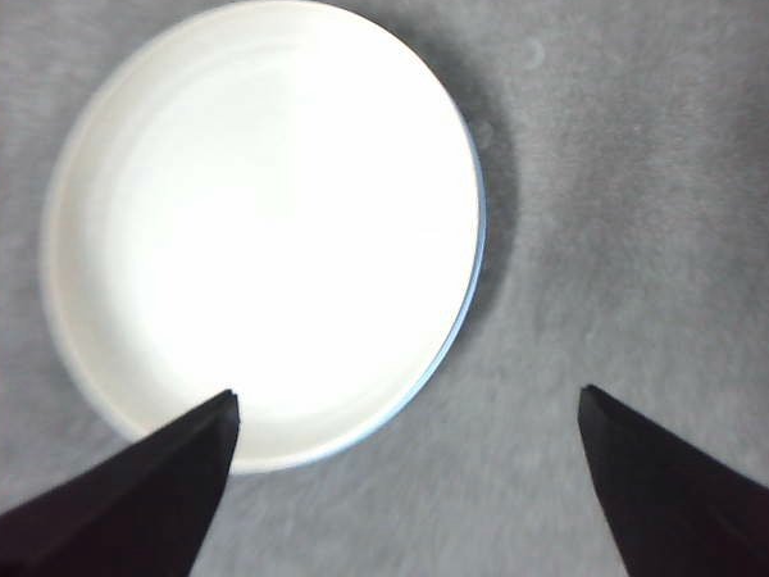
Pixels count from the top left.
> how far till the fingertips are even with the white plate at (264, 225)
Answer in cm.
16.6 cm.
> how far is the white plate off the gripper centerline, left or right? Answer in cm.
Left 7.1 cm.
